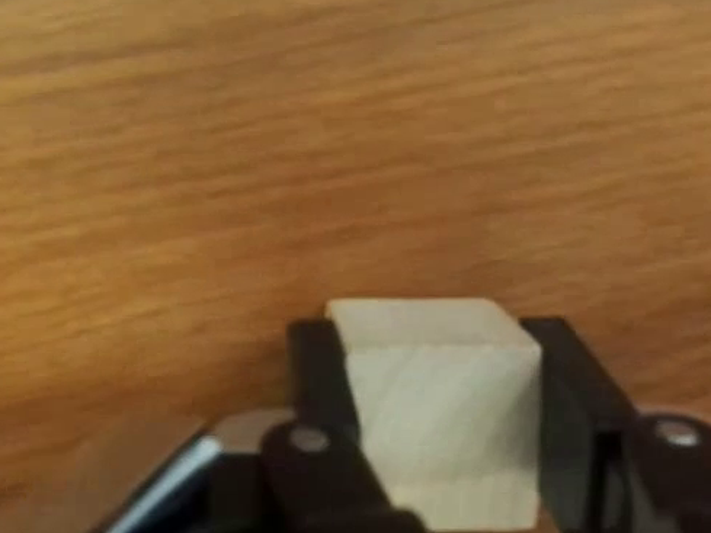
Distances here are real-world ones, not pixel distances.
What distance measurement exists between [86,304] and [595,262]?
9.0cm

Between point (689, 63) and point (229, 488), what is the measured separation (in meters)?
0.114

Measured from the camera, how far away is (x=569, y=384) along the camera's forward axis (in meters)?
0.151

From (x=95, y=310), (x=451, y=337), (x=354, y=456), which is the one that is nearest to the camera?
(x=354, y=456)

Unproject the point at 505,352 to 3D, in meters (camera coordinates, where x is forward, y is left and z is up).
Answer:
(0.158, -0.022, -0.013)

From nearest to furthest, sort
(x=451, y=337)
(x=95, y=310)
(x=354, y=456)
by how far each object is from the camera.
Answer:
(x=354, y=456) → (x=451, y=337) → (x=95, y=310)

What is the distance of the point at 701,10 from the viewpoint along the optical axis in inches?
7.38

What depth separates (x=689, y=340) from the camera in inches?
7.70

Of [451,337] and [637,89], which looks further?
[637,89]

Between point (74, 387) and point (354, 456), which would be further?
point (74, 387)

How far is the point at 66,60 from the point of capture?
0.583 ft

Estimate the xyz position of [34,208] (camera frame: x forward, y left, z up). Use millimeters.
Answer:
(181, 56, 10)

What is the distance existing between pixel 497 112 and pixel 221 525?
0.317 ft

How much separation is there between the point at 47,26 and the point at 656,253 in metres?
0.112

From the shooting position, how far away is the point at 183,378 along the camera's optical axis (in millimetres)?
187

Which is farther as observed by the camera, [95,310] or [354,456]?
[95,310]

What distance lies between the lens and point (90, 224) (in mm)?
182

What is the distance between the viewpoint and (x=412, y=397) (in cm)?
15.7

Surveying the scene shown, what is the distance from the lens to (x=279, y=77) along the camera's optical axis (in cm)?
18.2

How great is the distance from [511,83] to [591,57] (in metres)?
0.014

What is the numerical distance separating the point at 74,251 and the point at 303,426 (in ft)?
0.230

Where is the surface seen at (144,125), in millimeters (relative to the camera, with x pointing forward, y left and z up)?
(181, 36, 24)

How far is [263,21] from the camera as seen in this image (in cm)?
18.0
